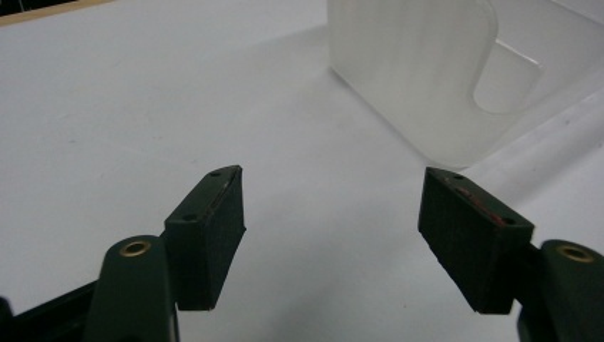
**Question:** Which of the two, the surface at (207, 220) or the tub seen at (435, 71), is further from the camera? Reply in plain English.
**Answer:** The tub seen at (435, 71) is more distant.

**Question:** Estimate how far from the lens the surface at (279, 221) is. Give it in centimeters. No need to be exact. Reply in plain English.
**Answer:** Its depth is about 16 cm.

**Question:** Order the surface at (586, 220) and the surface at (160, 91) by distance to the camera: which is closest? Reply in plain English.
**Answer:** Pretty sure it's the surface at (586, 220).

**Question:** Any idea how far the tub seen at (435, 71) is from the surface at (416, 171)? Give it in centimeters. No need to be exact. Reply in plain English.
**Answer:** 6 cm or so.

